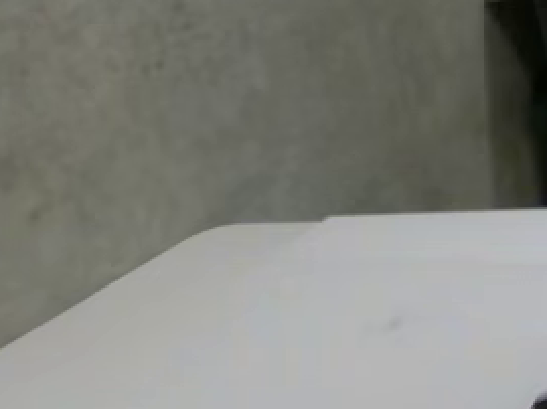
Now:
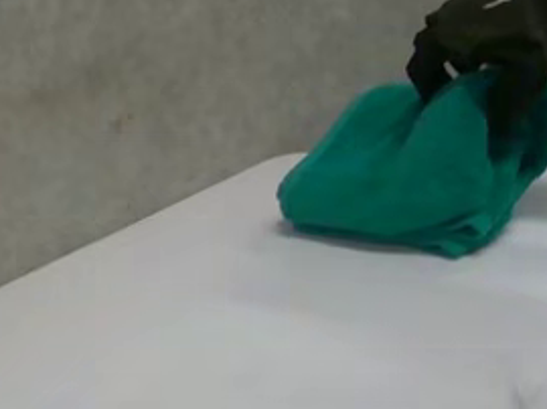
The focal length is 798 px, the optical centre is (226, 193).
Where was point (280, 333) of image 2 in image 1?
out of view
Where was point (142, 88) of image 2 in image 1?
[58, 175]
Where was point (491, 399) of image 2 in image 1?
out of view
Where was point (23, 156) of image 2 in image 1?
out of view
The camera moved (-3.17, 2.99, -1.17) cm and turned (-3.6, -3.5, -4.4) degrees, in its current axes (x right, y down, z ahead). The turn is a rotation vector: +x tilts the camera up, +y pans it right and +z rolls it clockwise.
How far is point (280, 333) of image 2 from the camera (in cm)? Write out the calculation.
Same point in image 1: out of view, so can't triangulate
Estimated depth ≈ 52.8 cm
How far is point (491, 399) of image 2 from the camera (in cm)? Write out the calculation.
Same point in image 1: out of view, so can't triangulate
Estimated depth ≈ 40.7 cm
